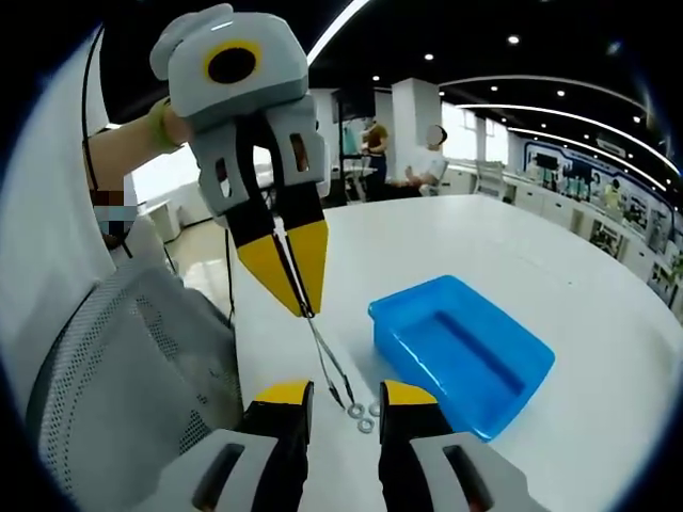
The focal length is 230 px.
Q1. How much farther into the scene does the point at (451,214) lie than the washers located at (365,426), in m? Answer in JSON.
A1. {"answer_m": 0.50}

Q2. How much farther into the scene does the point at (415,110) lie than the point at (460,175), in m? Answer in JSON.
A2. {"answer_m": 0.42}

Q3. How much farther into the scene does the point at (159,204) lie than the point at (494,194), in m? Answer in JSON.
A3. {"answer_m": 0.75}

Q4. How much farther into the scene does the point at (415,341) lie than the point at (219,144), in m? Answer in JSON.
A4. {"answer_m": 0.13}

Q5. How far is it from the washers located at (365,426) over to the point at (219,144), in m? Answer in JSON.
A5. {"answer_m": 0.23}

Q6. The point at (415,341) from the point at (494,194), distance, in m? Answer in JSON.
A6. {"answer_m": 2.82}

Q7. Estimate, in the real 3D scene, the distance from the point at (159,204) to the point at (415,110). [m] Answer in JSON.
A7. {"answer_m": 4.84}

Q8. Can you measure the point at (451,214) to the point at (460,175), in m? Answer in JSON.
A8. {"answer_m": 2.53}

